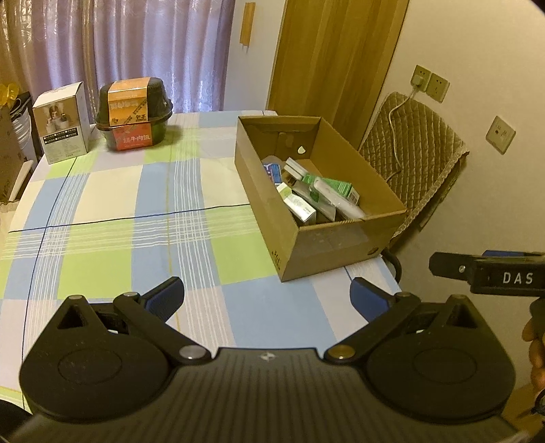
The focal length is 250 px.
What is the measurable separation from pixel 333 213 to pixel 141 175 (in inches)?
16.89

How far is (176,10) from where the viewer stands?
1023 mm

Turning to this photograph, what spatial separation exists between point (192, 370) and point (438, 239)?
98.1 centimetres

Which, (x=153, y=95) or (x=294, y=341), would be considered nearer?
(x=294, y=341)

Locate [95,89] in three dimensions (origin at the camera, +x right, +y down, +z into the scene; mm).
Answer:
(-1059, -789, 1149)

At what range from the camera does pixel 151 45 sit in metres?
1.155

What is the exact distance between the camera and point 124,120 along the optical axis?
19.98 inches

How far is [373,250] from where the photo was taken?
1.434ft

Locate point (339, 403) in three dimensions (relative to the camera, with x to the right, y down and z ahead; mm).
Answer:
(15, 39, 42)

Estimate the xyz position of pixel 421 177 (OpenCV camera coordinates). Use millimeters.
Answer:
(521, -137, 744)

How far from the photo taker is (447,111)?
0.652 metres

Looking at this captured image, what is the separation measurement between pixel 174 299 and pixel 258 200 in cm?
34.1

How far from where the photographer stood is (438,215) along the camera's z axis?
775mm

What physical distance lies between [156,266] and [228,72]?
1.357m

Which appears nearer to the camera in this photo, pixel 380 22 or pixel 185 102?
pixel 380 22

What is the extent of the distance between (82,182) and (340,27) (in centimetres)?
92.3

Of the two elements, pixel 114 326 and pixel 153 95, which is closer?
pixel 114 326

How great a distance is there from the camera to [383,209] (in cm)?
43.5

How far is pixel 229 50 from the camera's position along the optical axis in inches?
52.01

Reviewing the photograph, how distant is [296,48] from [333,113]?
33.6 cm

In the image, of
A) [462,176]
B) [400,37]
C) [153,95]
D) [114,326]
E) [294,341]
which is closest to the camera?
[114,326]

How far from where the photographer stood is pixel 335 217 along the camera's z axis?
414mm

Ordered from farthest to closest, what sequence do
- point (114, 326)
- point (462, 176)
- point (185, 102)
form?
point (185, 102)
point (462, 176)
point (114, 326)
